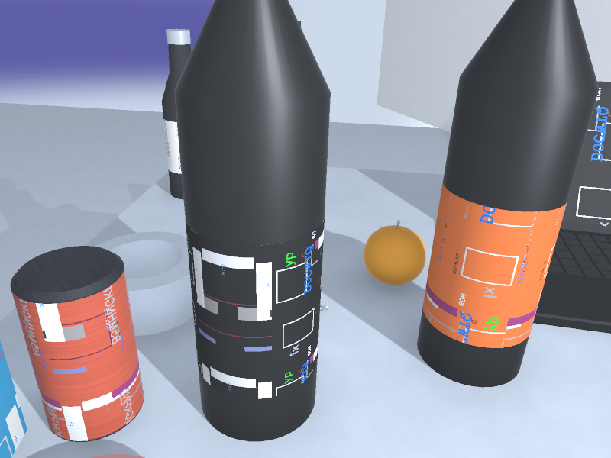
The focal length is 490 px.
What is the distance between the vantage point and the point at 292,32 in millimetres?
254

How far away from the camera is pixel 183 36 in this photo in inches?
25.41

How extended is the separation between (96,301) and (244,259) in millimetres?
97

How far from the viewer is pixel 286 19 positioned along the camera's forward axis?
0.25 metres

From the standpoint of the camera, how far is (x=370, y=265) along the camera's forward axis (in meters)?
0.51

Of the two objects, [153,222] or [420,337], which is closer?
[420,337]

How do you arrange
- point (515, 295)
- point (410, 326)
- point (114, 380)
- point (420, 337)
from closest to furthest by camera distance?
1. point (114, 380)
2. point (515, 295)
3. point (420, 337)
4. point (410, 326)

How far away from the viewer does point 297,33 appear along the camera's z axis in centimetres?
25.7

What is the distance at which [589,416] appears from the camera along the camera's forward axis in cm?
37.4

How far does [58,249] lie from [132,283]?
10.7cm

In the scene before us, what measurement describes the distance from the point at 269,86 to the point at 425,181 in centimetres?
62.3

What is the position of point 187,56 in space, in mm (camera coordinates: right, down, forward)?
(-158, -230, 659)

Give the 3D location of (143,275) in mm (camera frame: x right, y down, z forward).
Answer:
(-171, 50, 524)

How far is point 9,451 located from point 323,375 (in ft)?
0.74

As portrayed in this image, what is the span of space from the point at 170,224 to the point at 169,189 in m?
0.12

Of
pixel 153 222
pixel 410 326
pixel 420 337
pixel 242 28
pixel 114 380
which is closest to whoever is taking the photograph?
pixel 242 28

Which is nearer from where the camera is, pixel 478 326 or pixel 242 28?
pixel 242 28

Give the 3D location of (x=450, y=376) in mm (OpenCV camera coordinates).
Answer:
(119, 121, 403)

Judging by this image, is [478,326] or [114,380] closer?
[114,380]

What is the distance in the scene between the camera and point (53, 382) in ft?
1.02

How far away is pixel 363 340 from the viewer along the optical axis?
1.468 feet

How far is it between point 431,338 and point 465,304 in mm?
52

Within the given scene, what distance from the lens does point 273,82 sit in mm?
245
